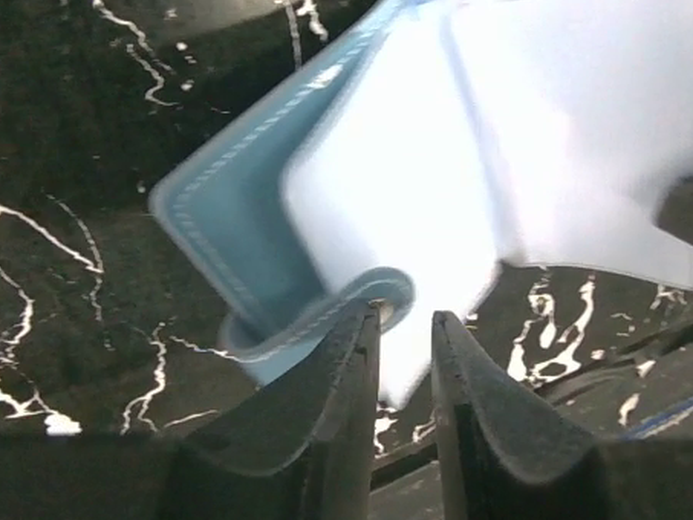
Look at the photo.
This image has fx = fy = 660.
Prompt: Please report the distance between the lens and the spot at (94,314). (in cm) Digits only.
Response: 18.7

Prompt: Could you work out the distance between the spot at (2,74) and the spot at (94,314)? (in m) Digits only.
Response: 0.070

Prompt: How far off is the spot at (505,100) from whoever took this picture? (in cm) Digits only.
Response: 16.9

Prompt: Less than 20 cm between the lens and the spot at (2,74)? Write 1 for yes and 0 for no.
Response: 1

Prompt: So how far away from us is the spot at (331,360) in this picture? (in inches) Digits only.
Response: 4.3

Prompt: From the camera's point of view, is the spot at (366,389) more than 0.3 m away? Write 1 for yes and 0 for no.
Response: 0

